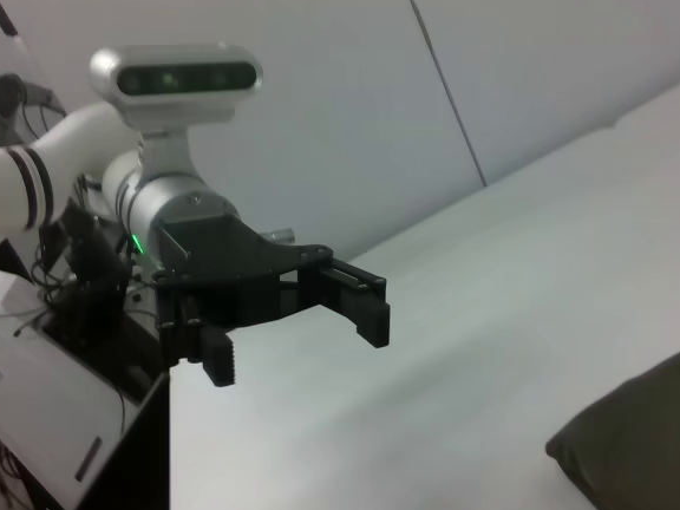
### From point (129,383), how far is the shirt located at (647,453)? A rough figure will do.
approx. 1689 millimeters

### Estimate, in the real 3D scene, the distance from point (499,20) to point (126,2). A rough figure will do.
approx. 407 millimeters

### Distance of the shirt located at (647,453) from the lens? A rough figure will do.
approx. 388 millimeters

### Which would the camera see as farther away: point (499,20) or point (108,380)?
point (108,380)

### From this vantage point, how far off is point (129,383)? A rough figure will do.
approx. 1897 millimeters

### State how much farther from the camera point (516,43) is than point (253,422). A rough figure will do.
approx. 213 millimeters

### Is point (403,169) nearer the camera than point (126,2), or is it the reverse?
point (126,2)

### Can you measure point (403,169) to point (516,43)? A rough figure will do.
approx. 192 millimeters

